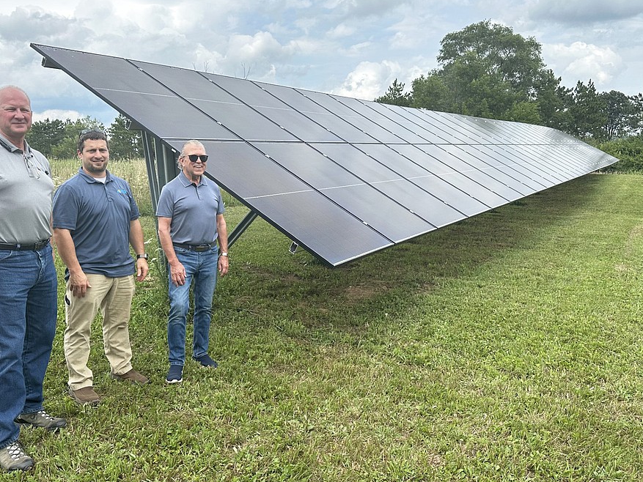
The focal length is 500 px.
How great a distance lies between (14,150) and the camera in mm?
3420

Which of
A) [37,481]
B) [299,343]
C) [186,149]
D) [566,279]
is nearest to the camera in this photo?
[37,481]

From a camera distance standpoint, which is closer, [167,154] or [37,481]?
[37,481]

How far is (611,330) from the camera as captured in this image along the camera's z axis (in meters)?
6.27

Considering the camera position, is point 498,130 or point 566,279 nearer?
point 566,279

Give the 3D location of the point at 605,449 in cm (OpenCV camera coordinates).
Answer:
(214, 157, 390)

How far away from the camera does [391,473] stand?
140 inches

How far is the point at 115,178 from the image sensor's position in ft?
14.8

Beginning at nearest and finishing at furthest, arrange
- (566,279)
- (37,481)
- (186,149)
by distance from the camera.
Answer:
1. (37,481)
2. (186,149)
3. (566,279)

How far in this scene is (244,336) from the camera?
19.3ft

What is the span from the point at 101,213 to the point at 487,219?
12.8 m

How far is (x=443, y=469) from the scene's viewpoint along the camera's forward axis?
3.61 m

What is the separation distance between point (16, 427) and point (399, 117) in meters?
12.8

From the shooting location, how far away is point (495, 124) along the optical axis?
75.5ft

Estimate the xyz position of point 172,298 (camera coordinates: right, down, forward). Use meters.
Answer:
(-1.37, 0.53, 4.61)

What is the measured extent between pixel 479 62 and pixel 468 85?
2.67 metres

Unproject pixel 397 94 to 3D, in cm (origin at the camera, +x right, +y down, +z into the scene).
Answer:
(868, -1695, 5798)

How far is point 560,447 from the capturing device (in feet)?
12.9

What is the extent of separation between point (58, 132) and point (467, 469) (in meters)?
70.3

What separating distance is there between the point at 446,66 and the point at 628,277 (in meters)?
56.5

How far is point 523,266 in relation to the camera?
943 cm

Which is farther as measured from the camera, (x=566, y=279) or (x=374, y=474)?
(x=566, y=279)

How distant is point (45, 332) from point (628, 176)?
30773 mm
